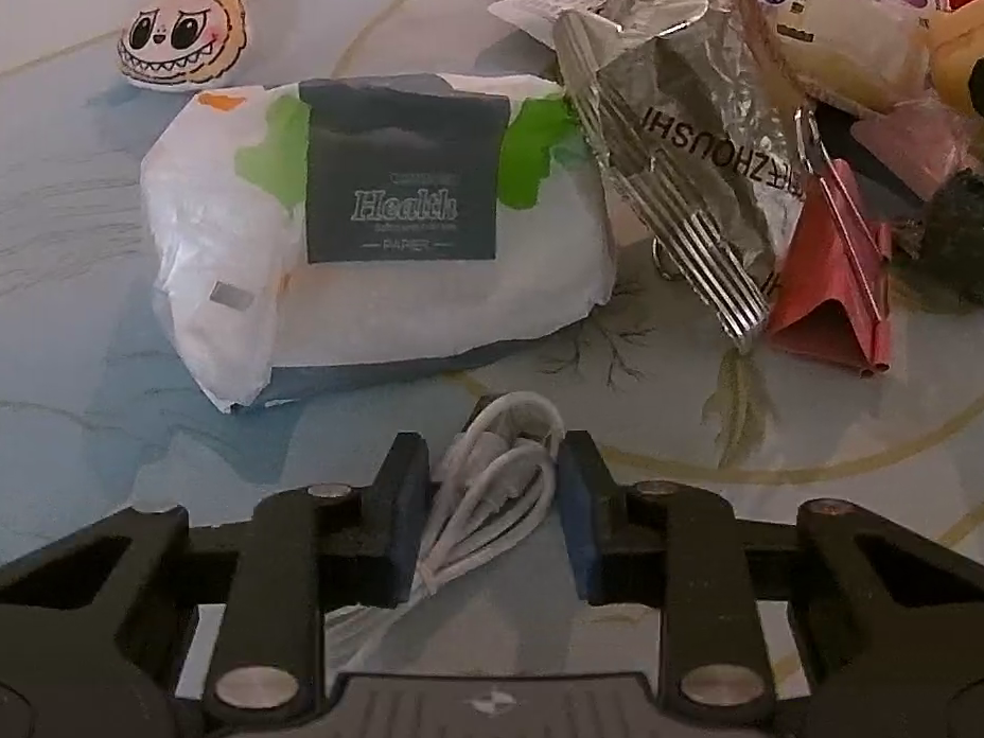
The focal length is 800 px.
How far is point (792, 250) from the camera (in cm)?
18.6
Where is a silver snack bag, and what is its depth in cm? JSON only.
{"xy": [697, 130], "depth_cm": 16.8}
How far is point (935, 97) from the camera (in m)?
0.213
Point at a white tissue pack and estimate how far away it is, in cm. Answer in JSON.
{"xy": [384, 226], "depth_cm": 17.9}
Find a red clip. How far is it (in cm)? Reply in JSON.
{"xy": [829, 279], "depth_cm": 17.7}
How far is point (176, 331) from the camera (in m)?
0.170
